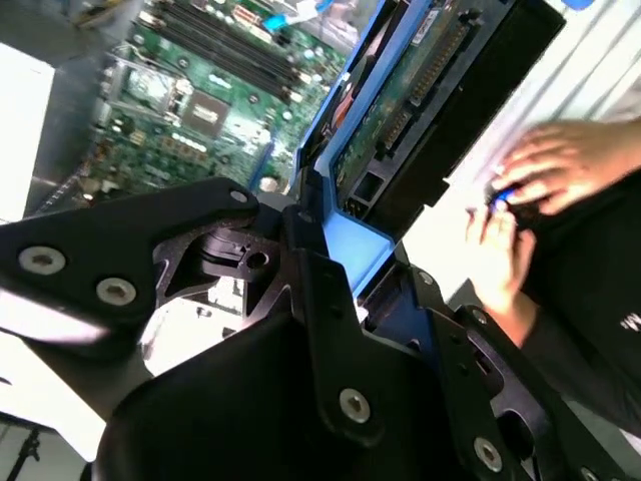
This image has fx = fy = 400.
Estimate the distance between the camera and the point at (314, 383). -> about 6.6 cm
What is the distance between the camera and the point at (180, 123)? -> about 41.3 cm
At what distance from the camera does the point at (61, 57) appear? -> about 27.2 cm
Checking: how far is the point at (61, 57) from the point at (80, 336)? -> about 28.9 cm
